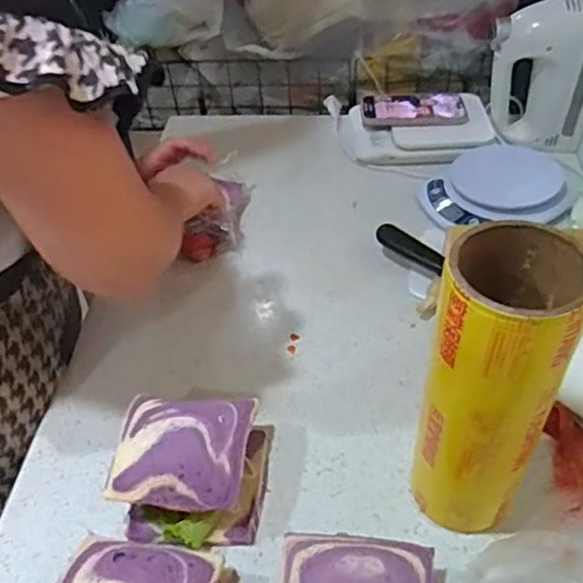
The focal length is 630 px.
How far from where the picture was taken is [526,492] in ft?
1.82

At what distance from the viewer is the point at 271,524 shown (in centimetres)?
53.5

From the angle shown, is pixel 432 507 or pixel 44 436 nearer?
pixel 432 507

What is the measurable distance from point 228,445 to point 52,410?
216 millimetres

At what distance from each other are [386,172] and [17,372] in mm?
539

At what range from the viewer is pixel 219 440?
52.6cm

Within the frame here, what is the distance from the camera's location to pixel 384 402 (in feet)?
2.04

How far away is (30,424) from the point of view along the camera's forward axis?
0.62 m

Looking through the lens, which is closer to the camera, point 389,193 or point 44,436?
point 44,436

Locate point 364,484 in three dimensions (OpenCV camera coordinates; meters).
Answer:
(0.065, 0.174, 0.559)

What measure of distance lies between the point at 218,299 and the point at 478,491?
14.76 inches

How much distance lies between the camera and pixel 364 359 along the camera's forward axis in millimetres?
663

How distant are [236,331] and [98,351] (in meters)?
0.15

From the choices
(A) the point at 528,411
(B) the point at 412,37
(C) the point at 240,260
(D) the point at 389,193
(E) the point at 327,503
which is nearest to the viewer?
(A) the point at 528,411

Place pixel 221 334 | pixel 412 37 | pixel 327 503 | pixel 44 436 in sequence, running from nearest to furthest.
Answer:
1. pixel 327 503
2. pixel 44 436
3. pixel 221 334
4. pixel 412 37

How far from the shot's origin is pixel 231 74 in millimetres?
1128

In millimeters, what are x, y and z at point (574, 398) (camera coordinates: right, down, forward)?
(254, 97, 563)

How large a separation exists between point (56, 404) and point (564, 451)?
1.606 feet

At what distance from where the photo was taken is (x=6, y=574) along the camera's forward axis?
517 millimetres

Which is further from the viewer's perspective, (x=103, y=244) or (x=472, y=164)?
(x=472, y=164)

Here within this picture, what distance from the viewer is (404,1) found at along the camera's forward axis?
1.03 metres

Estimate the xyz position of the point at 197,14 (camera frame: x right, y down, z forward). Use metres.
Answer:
(-0.153, -0.451, 1.066)

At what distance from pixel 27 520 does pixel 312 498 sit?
0.25 meters
